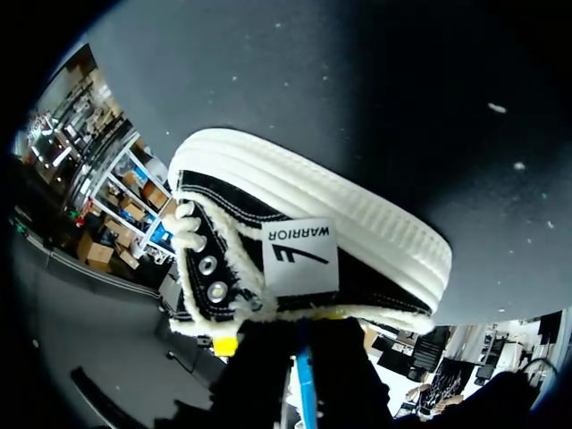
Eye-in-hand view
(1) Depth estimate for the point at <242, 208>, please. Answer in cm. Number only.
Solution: 10.2
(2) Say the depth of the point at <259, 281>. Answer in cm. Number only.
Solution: 8.7
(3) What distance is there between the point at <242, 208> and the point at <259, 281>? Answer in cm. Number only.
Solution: 4.2
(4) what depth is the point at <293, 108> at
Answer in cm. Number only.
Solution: 7.3
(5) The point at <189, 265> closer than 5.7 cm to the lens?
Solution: No.
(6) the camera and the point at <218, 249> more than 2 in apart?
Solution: Yes.
